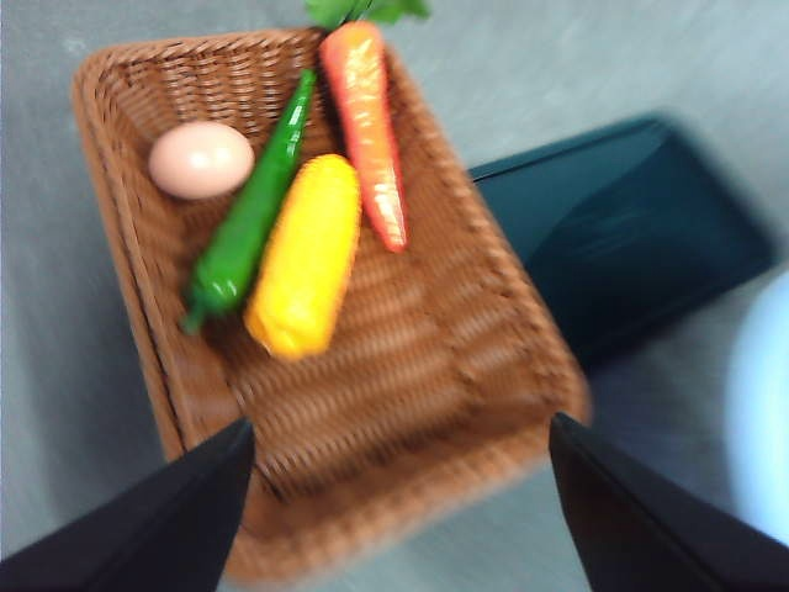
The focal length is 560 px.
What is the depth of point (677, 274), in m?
0.41
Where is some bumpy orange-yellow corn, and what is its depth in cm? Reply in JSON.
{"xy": [306, 270], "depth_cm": 29.6}
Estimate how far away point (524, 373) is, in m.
0.30
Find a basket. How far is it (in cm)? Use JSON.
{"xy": [407, 371], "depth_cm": 33.2}
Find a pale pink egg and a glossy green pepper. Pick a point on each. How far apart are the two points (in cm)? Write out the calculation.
Pale pink egg: pixel (200, 159), depth ~ 32.5 cm
Glossy green pepper: pixel (248, 222), depth ~ 32.0 cm
Offset across the image ~ 4.7 cm
Depth offset = 32.5 - 32.0 = 0.5 cm
Straight-line distance = sqrt(offset across the image**2 + depth offset**2) = sqrt(4.7**2 + 0.5**2) = 4.7 cm
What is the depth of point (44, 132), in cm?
36.8
